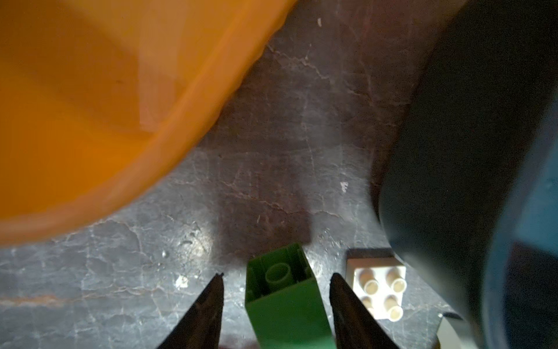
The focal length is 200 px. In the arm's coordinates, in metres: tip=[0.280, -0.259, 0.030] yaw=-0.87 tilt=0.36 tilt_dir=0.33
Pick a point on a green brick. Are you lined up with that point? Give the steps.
Green brick: pixel (287, 304)
Spot straight below the gripper: (276, 283)
Offset right in the image ≈ 0.003 m
Offset up in the image ≈ -0.004 m
Image right, in the arm's axes = (cos(yaw), sin(yaw)) = (cos(-0.87), sin(-0.87)) = (0.645, -0.764)
Image up, in the arm's axes = (-sin(yaw), cos(yaw)) = (0.764, 0.645)
Move = offset right * image right + offset up * image up = 0.003 * (0.645, -0.764) + (-0.004) * (0.764, 0.645) = (-0.001, -0.005) m
New position = tip + move = (0.280, -0.259) + (-0.001, -0.005) = (0.279, -0.264) m
Distance to move = sqrt((-0.001)^2 + (-0.005)^2) = 0.005 m
Lined up (within 0.02 m)? 0.005 < 0.02, so yes
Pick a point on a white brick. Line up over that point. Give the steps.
White brick: pixel (378, 287)
Spot straight below the gripper: (276, 283)
Offset right in the image ≈ 0.059 m
Offset up in the image ≈ -0.013 m
Image right, in the arm's axes = (cos(yaw), sin(yaw)) = (cos(-0.87), sin(-0.87)) = (0.645, -0.764)
Image up, in the arm's axes = (-sin(yaw), cos(yaw)) = (0.764, 0.645)
Move = offset right * image right + offset up * image up = 0.059 * (0.645, -0.764) + (-0.013) * (0.764, 0.645) = (0.028, -0.053) m
New position = tip + move = (0.280, -0.259) + (0.028, -0.053) = (0.308, -0.312) m
Distance to move = sqrt(0.028^2 + (-0.053)^2) = 0.060 m
Lined up before moving (within 0.02 m)? 0.060 >= 0.02, so no
